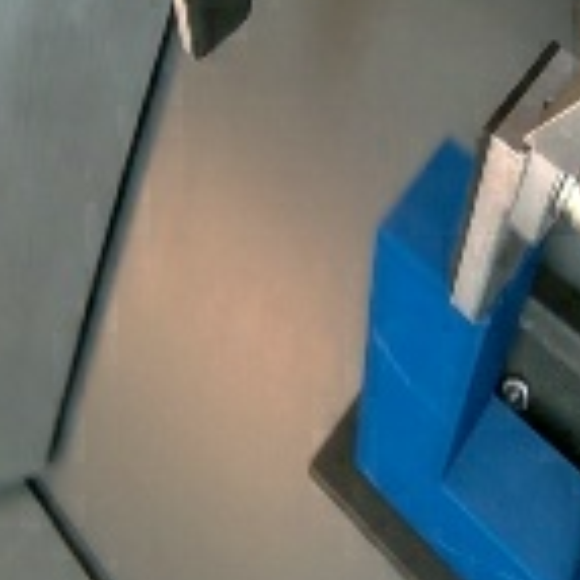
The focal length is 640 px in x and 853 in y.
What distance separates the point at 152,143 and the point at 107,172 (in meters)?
0.024

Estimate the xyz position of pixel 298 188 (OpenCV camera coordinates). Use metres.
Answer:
(0.004, -0.032, 0.266)

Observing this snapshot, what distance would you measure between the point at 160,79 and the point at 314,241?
101mm

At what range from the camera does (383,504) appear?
22.1cm

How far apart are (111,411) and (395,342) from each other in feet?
0.707

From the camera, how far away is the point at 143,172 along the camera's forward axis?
0.312 m

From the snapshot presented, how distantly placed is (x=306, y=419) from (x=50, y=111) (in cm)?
16.0

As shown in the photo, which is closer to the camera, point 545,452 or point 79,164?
point 545,452

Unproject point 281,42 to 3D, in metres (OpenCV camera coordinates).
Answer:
(-0.003, -0.078, 0.265)

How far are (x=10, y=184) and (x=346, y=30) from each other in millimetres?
171

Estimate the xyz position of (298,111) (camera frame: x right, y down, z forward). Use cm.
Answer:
(0.3, -5.6, 26.3)

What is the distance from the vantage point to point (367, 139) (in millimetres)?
247

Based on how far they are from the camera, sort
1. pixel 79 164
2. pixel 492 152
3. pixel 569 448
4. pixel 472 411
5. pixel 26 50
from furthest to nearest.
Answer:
pixel 79 164 > pixel 26 50 > pixel 569 448 > pixel 472 411 > pixel 492 152

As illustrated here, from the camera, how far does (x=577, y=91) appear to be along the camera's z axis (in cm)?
9.9

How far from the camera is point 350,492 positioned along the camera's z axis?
22.3cm

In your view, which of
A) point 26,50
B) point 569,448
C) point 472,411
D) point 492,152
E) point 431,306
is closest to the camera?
point 492,152

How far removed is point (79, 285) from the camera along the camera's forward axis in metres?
0.325

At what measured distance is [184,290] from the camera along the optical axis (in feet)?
0.996

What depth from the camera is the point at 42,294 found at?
0.324 m

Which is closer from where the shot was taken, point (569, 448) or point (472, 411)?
point (472, 411)

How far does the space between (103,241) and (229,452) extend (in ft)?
0.335

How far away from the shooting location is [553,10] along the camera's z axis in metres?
0.207

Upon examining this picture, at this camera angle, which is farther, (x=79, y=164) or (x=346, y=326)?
(x=79, y=164)
